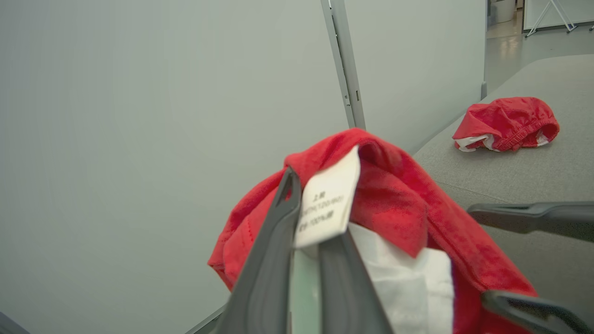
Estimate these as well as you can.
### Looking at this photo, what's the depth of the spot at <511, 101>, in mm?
Roughly 478 mm

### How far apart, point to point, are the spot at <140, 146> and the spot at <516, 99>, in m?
Roughly 0.864 m

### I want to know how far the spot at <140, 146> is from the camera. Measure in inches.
Roughly 20.4 in

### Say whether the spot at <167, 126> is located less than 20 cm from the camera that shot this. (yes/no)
No

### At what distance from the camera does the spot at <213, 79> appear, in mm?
Roughly 554 mm

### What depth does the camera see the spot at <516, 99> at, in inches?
Roughly 18.8 in

